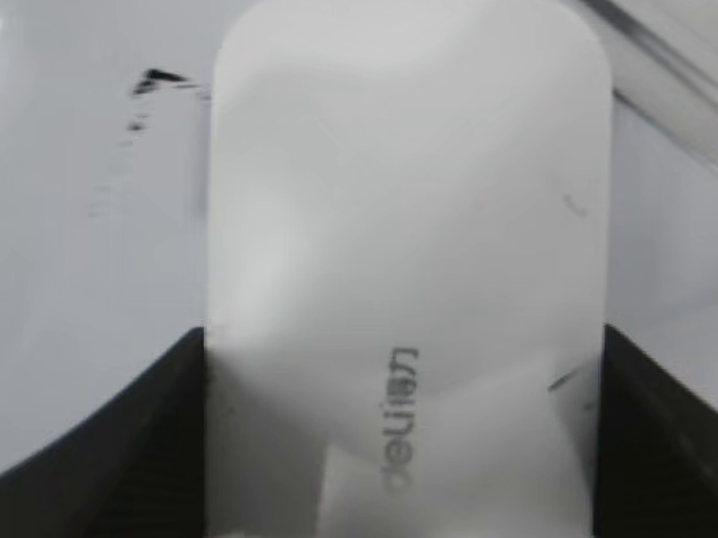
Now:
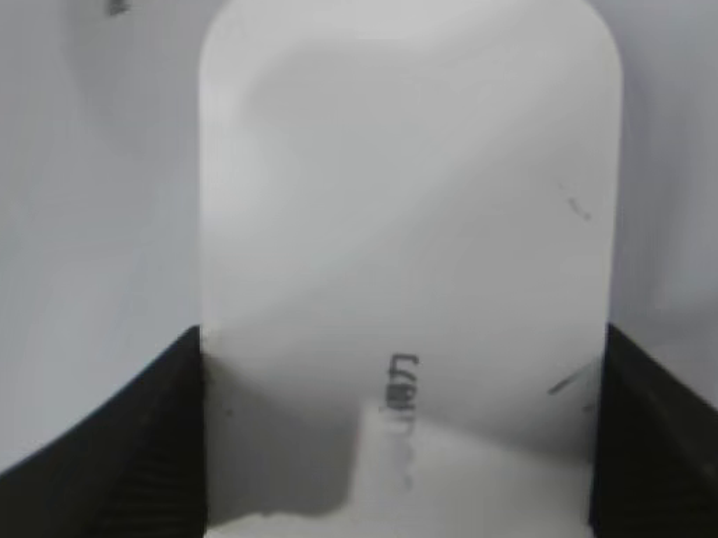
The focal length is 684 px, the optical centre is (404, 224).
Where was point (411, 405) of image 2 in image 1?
moved
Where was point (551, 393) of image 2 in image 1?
moved
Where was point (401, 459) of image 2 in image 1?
moved
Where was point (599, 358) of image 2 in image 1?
on the gripper
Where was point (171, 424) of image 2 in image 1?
on the gripper
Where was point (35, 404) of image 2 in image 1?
out of view
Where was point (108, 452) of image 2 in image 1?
on the gripper
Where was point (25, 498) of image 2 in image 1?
on the gripper
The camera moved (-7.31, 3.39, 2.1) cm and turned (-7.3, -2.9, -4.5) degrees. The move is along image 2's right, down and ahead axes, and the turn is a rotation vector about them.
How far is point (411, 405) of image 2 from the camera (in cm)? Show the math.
In image 1: it moved, so can't triangulate
Depth ≈ 10.3 cm
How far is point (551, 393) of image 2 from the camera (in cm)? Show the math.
In image 1: it moved, so can't triangulate
Depth ≈ 10.3 cm
